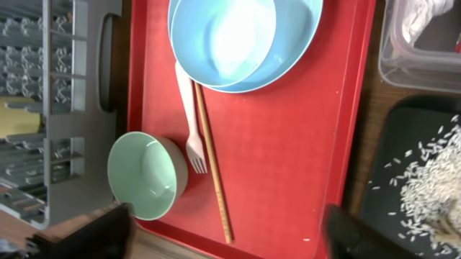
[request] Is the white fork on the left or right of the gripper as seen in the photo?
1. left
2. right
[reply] 1
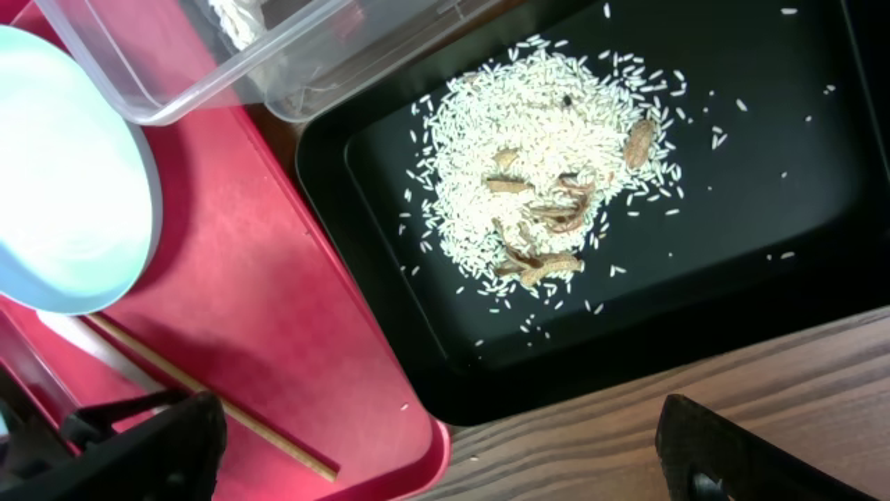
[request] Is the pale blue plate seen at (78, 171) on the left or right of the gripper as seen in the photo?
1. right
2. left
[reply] 2
